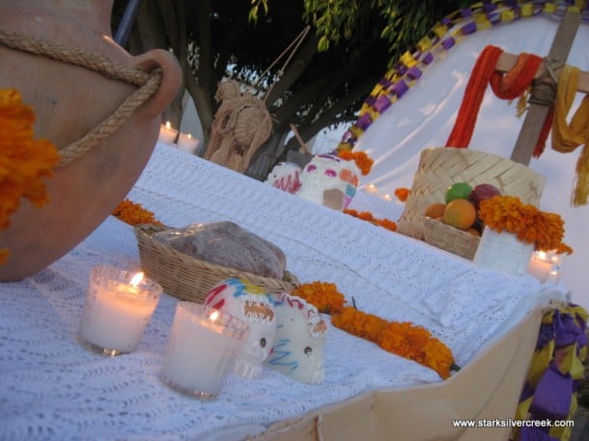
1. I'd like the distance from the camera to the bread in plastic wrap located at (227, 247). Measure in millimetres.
953 mm.
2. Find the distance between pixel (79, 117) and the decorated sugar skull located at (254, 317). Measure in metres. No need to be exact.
0.22 m.
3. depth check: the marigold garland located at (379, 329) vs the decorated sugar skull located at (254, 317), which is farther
The marigold garland.
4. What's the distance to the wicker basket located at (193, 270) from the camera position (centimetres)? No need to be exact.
92 cm.
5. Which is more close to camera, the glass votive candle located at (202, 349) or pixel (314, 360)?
The glass votive candle located at (202, 349).
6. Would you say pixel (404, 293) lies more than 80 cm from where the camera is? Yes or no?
Yes.
